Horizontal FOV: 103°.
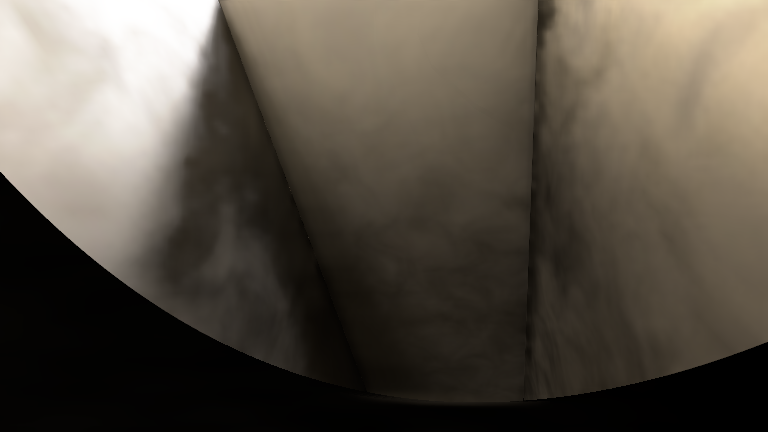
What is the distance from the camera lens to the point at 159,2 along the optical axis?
22.4cm

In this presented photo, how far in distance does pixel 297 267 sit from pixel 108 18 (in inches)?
10.71

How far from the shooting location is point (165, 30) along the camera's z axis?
0.227 m

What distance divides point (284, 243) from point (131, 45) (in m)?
0.217

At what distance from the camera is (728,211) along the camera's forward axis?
0.347ft

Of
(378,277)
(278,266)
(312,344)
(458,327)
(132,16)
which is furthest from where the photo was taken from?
(458,327)

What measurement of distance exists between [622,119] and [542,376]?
34.8cm

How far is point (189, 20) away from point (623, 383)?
1.328 ft

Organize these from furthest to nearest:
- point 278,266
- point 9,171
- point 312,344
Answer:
point 312,344
point 278,266
point 9,171

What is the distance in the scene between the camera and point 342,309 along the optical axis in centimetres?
48.1

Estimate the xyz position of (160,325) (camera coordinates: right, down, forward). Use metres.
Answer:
(-0.012, 0.006, 0.017)

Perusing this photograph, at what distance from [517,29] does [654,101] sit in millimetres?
178

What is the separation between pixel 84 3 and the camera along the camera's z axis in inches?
6.88

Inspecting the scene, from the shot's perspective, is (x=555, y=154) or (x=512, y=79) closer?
(x=555, y=154)

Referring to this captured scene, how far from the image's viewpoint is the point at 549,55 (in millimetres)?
250

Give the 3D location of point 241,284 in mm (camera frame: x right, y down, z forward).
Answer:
(-127, 61, 277)

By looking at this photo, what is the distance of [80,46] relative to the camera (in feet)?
0.559

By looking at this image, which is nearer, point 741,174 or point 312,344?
point 741,174

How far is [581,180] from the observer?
0.217 m

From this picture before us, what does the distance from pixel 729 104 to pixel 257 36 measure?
33.8 cm

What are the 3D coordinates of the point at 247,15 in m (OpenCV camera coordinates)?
(-0.129, -0.189, 0.292)

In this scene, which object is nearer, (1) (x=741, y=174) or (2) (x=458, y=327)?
(1) (x=741, y=174)

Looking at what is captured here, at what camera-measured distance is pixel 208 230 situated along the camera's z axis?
0.246 m
